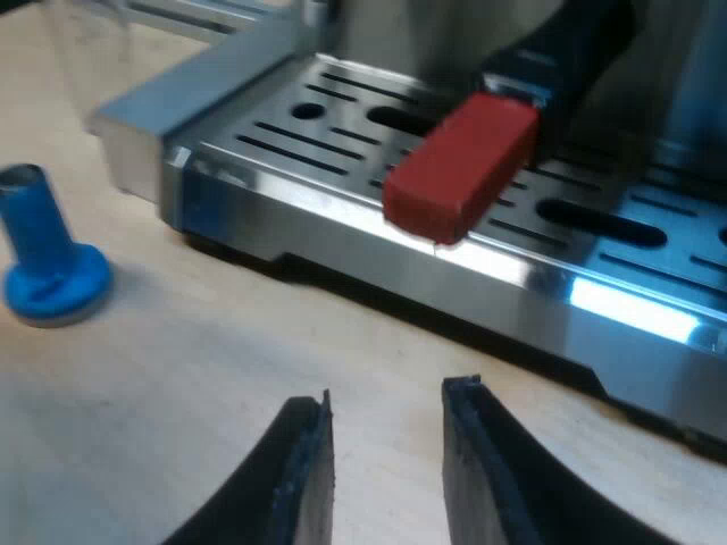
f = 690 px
Between the surface at [239, 109] and the surface at [32, 340], the lens is nearest to the surface at [32, 340].
In this image, the depth of the surface at [261, 111] is roughly 0.375 m.
The photo places the surface at [674, 158] at a depth of 0.340 m.
Behind the surface at [41, 463], at a greater camera distance, sits the surface at [395, 329], by 0.054 m.
The camera is separated from the surface at [185, 187] by 0.349 m.
The distance from the surface at [261, 111] to the surface at [674, 158] is 0.212 m.
